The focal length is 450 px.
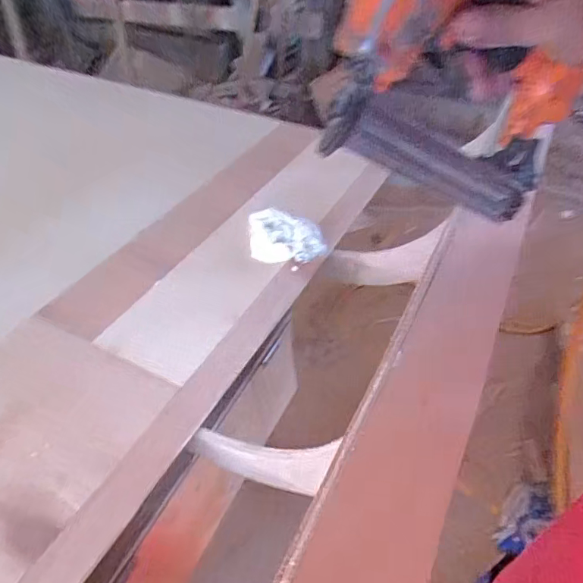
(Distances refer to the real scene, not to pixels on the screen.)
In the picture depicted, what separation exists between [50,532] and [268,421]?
1.463 feet

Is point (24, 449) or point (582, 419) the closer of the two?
point (24, 449)

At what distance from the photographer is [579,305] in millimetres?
1803

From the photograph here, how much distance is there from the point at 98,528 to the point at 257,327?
30.5 centimetres

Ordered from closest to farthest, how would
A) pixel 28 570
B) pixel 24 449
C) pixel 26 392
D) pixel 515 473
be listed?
1. pixel 28 570
2. pixel 24 449
3. pixel 26 392
4. pixel 515 473

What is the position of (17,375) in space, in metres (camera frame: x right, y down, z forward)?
(-0.372, 0.115, 0.610)

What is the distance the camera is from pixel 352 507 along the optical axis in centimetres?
27.8

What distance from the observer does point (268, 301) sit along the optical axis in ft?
2.209

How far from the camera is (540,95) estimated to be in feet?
1.114

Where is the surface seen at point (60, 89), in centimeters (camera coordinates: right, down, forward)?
(-70.4, -61.6, 136.7)

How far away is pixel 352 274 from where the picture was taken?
79.2cm

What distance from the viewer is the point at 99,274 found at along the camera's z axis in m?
0.753

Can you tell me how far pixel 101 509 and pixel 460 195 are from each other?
48.3cm

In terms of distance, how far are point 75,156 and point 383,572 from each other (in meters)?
1.416

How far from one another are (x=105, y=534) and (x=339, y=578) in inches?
12.26

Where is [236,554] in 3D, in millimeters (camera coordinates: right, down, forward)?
(-140, 668, 1132)

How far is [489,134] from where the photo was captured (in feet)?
1.197

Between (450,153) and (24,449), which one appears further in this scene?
(24,449)

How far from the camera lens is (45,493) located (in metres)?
0.493

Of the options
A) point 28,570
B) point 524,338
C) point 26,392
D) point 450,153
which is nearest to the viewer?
point 450,153

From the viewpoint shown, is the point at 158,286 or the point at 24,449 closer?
the point at 24,449

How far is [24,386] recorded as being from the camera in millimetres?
597

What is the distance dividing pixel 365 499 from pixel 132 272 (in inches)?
23.97
